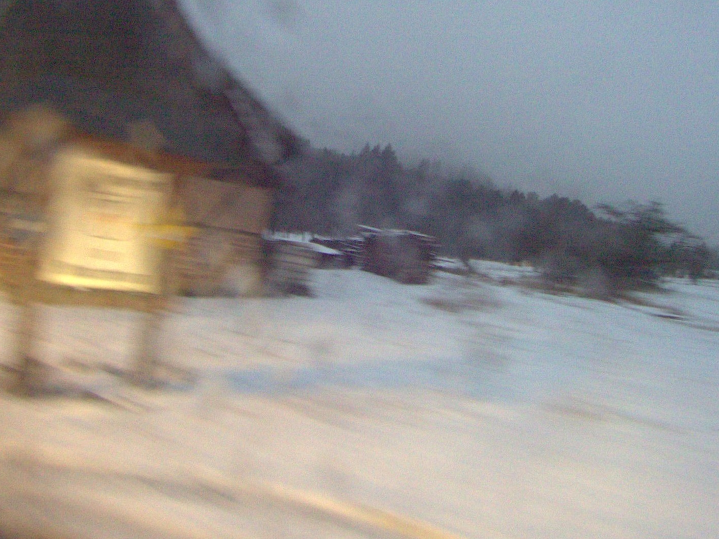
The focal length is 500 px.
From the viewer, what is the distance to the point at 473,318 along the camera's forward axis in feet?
28.8

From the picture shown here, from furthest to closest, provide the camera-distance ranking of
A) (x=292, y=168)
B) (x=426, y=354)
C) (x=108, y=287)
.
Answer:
(x=292, y=168) → (x=426, y=354) → (x=108, y=287)

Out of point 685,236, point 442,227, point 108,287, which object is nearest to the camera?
point 108,287

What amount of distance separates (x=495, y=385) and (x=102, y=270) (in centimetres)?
424

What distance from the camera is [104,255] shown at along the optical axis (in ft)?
16.4

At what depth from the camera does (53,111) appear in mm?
4384

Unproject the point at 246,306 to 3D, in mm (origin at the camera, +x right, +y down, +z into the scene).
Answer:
(-2419, 757, 10748)

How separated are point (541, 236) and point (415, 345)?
71.8ft

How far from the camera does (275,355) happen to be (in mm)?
6447

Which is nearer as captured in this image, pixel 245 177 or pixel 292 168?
pixel 245 177

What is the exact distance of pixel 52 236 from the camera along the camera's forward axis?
4618 millimetres

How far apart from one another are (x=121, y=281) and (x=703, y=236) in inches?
1512

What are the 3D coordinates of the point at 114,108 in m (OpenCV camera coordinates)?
(-2.32, -1.46, 4.78)

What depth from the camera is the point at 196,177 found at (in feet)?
17.7

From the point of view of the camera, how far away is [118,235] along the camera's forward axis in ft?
16.7

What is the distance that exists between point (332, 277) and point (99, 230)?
15.8 meters

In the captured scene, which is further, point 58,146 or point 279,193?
point 279,193

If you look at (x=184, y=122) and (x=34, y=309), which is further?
(x=184, y=122)

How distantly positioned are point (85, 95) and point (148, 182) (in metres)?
0.93

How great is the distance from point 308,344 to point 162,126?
3.34 meters

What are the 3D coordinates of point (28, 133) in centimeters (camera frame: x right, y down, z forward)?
(-294, -115, 446)

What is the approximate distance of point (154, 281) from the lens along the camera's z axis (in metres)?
5.27

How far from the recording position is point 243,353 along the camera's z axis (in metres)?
6.63
